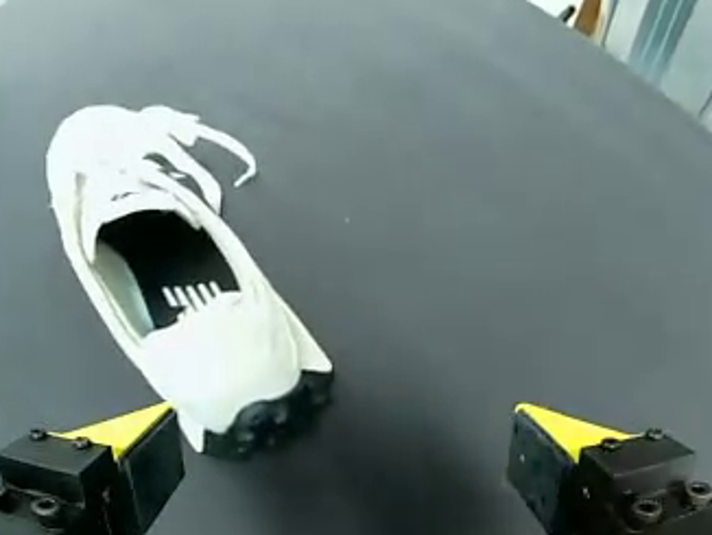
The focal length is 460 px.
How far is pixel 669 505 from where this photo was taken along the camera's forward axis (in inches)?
2.28

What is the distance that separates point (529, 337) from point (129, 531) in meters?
0.24

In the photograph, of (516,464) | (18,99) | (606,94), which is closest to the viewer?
(516,464)

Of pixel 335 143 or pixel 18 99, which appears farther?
pixel 18 99

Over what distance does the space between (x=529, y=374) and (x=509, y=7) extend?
40.7 cm

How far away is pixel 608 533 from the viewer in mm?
59

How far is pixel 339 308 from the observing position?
280 mm

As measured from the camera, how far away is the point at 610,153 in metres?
0.33

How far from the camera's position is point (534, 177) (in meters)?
0.32

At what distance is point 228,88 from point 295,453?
1.021 ft

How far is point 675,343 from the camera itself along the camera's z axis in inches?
10.11

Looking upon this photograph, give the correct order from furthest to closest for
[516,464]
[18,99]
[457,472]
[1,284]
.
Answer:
[18,99] → [1,284] → [457,472] → [516,464]

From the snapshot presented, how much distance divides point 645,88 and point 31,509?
52.2cm

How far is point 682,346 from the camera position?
0.837ft

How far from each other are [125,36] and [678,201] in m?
0.60

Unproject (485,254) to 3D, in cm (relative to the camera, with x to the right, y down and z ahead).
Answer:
(8.5, -0.8, 29.4)

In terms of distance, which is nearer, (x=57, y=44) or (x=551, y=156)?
(x=551, y=156)

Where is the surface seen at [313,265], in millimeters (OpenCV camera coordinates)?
(-27, -1, 295)

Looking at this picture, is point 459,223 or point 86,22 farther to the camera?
point 86,22

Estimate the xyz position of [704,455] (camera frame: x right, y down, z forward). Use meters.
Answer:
(0.226, 0.126, 0.219)

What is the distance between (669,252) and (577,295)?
0.312 ft

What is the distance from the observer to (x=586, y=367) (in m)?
0.26

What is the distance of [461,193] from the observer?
0.32m
